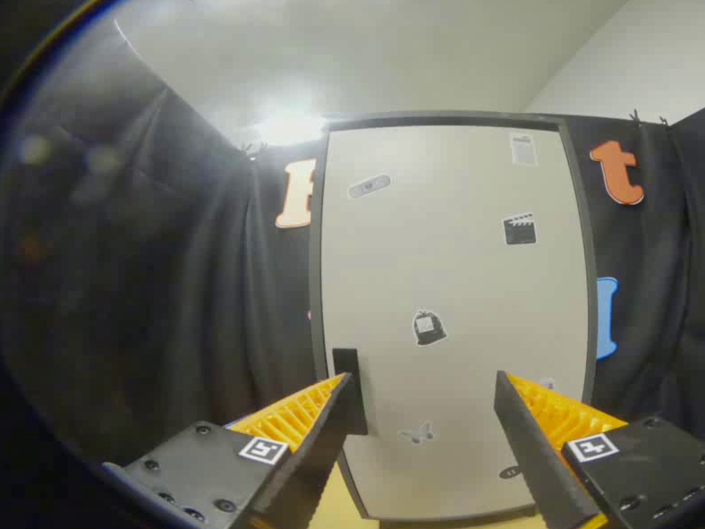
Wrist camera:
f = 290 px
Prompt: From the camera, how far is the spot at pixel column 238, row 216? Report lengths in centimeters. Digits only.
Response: 104.6

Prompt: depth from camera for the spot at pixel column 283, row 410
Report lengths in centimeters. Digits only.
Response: 10.8

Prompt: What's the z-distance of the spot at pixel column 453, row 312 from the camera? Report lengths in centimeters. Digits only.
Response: 31.1

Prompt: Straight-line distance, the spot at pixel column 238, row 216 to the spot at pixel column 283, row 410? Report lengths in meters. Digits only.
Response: 1.058

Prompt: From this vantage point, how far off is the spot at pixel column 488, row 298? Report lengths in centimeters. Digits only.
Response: 30.4

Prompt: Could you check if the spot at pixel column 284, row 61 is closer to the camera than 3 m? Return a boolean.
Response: true

